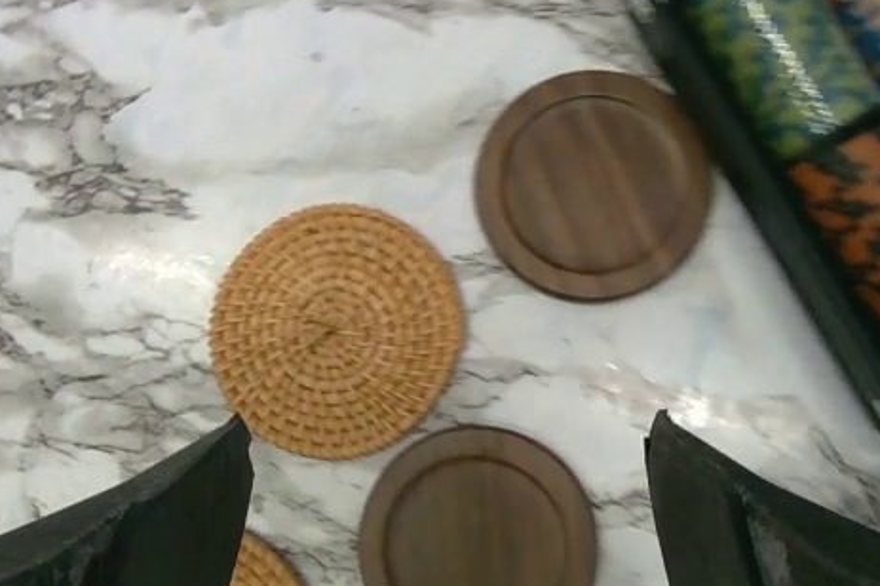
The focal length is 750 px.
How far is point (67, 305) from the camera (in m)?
0.303
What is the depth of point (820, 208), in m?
0.249
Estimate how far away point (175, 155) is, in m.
0.304
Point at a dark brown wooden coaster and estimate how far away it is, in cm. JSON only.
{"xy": [479, 527], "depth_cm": 27.9}
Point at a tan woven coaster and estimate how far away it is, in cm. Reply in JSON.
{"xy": [335, 314], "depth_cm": 29.1}
